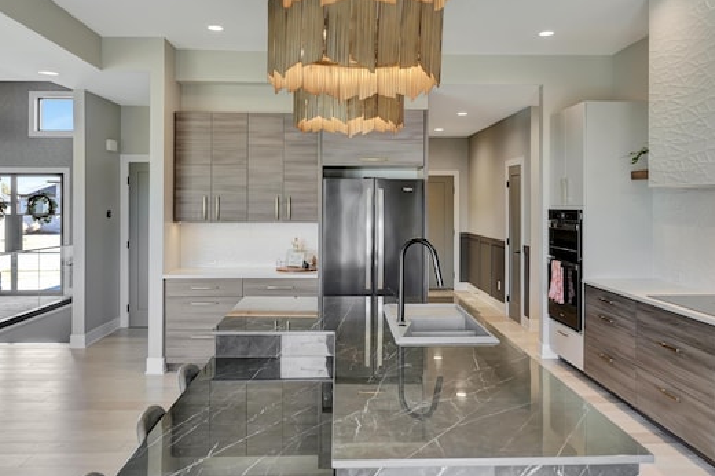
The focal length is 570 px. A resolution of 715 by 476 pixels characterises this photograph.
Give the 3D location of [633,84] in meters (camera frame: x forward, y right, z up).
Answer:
(5.03, 2.45, 1.36)

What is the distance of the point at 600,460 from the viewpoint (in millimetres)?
1238

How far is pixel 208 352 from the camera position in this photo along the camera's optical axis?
5137 mm

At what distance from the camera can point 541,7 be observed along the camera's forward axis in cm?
420

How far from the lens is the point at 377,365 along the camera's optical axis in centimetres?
197

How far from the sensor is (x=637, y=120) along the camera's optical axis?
471 cm

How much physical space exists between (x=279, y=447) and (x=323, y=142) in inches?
161

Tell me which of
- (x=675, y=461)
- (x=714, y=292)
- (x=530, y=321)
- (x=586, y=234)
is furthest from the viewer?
(x=530, y=321)

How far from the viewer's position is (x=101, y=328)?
656 centimetres

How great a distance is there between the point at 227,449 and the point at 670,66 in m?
3.56

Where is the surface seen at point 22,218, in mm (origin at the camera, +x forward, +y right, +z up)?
(8616, -4963, 299)

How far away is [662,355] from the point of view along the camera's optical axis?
353 centimetres

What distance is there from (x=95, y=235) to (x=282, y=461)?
5.48 m

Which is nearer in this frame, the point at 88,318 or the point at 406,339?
the point at 406,339

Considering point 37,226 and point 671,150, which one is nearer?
point 671,150

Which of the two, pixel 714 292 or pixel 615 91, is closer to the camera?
pixel 714 292

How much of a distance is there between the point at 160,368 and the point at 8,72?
309 centimetres

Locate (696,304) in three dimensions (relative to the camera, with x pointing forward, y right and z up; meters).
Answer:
(3.38, 2.01, -0.39)

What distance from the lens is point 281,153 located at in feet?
18.0

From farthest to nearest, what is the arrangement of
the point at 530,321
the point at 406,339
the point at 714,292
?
the point at 530,321 > the point at 714,292 > the point at 406,339

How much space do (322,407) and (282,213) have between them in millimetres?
3601

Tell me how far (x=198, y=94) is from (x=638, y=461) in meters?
5.24

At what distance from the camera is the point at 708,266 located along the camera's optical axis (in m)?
3.96
